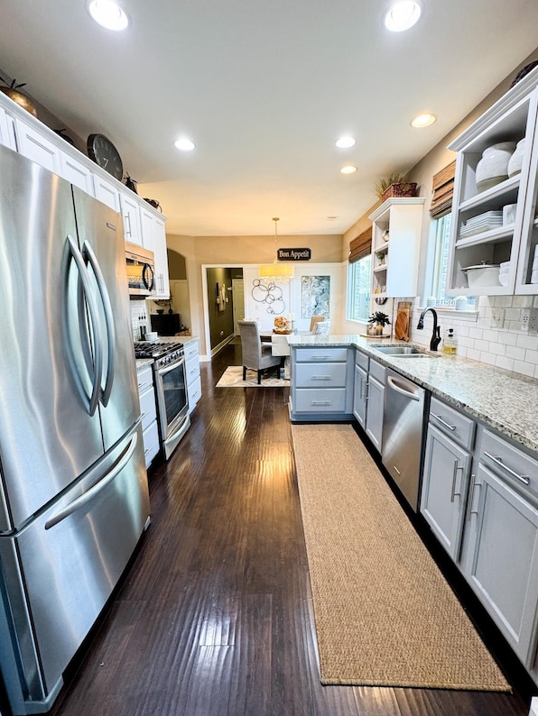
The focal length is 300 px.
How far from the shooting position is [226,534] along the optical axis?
183cm

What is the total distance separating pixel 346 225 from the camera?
5.86m

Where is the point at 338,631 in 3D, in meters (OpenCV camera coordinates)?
(0.30, 1.16, 1.27)

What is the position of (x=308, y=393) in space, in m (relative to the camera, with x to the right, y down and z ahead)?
(0.43, 0.39, 3.27)

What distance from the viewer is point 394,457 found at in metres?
2.12

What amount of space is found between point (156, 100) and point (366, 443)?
323cm

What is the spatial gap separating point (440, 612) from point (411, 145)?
3.45 m

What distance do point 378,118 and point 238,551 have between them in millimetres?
3193

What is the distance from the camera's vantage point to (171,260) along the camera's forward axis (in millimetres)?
7398

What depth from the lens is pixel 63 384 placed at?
3.62 ft

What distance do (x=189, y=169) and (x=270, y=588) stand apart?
3.65 meters

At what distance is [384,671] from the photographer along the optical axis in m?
1.12

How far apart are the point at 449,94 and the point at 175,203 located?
11.4 ft

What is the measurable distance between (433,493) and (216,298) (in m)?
7.63

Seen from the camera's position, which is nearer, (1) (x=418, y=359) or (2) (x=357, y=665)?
(2) (x=357, y=665)

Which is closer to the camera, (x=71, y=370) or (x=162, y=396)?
(x=71, y=370)

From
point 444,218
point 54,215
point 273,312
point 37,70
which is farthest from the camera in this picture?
point 273,312

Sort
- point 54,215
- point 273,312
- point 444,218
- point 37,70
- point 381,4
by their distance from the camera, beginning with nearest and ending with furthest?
1. point 54,215
2. point 381,4
3. point 37,70
4. point 444,218
5. point 273,312

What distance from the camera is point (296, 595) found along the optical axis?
1.43 m

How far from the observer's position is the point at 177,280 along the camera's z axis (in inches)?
296

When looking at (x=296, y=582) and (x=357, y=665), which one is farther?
(x=296, y=582)

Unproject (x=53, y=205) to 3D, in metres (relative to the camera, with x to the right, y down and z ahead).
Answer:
(-0.75, -0.53, 1.07)

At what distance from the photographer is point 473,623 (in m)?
1.28
